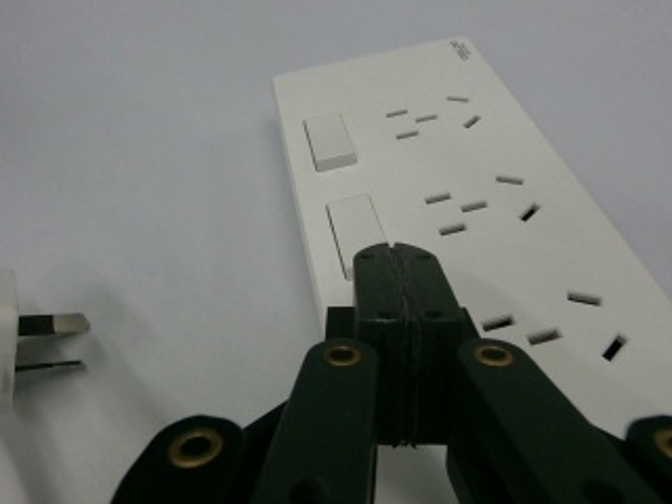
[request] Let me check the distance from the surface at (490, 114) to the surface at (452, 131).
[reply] The distance separating the surface at (490, 114) and the surface at (452, 131) is roughly 1.6 cm.
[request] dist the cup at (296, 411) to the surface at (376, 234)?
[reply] I can't tell, because I don't see any cup.
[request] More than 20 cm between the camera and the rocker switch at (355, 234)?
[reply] No.
